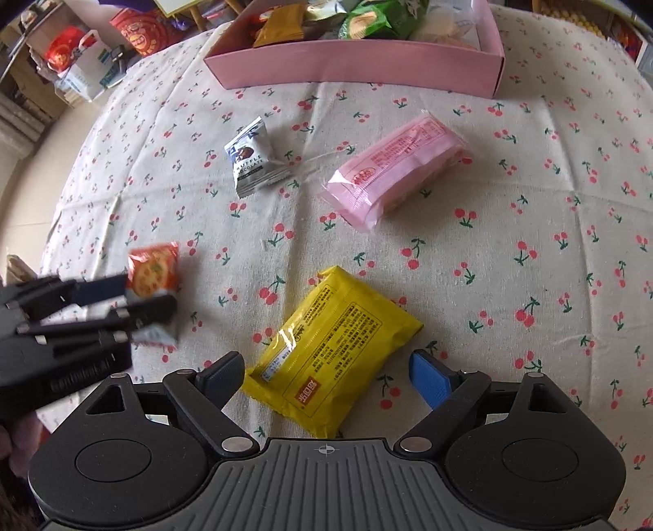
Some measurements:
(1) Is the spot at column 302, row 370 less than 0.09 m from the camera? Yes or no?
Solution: no
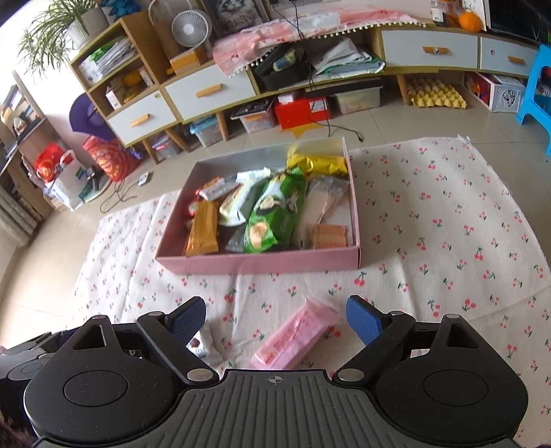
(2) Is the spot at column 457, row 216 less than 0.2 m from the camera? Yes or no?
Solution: no
